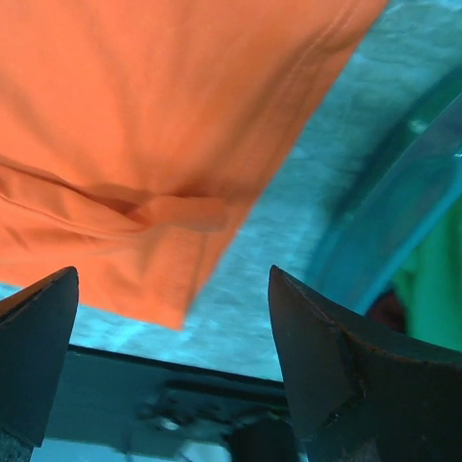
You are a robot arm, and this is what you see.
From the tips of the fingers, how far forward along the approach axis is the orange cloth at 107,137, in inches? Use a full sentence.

In the pointing direction, the distance still to close between the jaws and the orange cloth at 107,137 is 3.4 in.

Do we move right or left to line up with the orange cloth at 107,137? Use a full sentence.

To grasp the orange cloth at 107,137, the jaws have to slide left.

